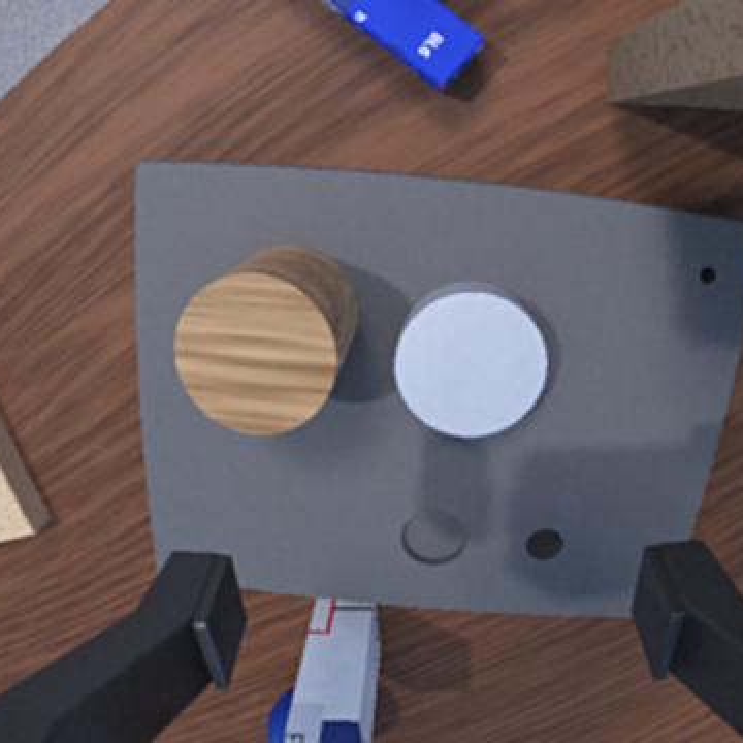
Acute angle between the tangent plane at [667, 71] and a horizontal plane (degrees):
90 deg
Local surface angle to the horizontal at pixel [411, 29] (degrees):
0 deg
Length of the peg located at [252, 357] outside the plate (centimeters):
4.3 cm
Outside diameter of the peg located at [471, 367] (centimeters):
4.1 cm
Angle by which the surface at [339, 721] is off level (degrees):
90 deg
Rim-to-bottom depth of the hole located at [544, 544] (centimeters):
1.2 cm
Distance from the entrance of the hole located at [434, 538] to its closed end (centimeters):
0.4 cm
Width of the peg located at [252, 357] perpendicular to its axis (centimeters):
3.9 cm
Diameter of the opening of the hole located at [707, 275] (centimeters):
0.5 cm
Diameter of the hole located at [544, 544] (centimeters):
1.3 cm
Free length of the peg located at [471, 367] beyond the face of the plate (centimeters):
1.5 cm
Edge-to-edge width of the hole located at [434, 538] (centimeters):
2.2 cm
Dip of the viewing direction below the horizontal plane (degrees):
70 deg
